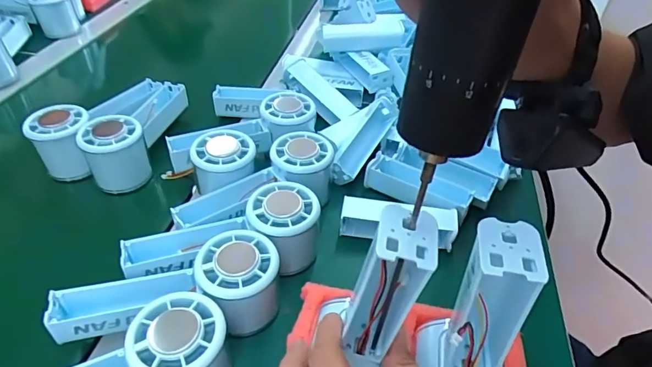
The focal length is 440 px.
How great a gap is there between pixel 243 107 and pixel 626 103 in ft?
1.241

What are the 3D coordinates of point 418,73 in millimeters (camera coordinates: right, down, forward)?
(30, -36, 141)

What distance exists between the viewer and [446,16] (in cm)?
13.5

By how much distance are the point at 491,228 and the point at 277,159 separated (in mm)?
231

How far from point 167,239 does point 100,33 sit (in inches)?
24.07

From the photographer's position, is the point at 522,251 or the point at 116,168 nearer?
the point at 522,251

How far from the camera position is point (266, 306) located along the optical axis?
321mm

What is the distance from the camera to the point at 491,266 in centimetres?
17.4

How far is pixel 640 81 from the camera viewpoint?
0.910 feet

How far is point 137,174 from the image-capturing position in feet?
1.422

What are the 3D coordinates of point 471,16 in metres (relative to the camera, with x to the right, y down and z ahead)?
(0.044, -0.050, 0.132)

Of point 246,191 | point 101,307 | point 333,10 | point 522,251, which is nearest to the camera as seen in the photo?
point 522,251

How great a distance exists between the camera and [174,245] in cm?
34.4

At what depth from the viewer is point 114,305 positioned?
313 mm

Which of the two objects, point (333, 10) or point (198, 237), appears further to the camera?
point (333, 10)

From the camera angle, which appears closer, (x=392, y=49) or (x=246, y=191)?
(x=246, y=191)

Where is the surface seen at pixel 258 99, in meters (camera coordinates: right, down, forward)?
(-0.080, -0.099, 0.515)

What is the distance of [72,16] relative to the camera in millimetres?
710

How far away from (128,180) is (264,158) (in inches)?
5.40

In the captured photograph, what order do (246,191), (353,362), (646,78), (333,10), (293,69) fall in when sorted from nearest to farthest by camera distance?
(353,362) < (646,78) < (246,191) < (293,69) < (333,10)

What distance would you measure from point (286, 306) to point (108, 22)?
711mm

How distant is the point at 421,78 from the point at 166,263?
0.837 feet

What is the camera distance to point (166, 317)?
264 millimetres
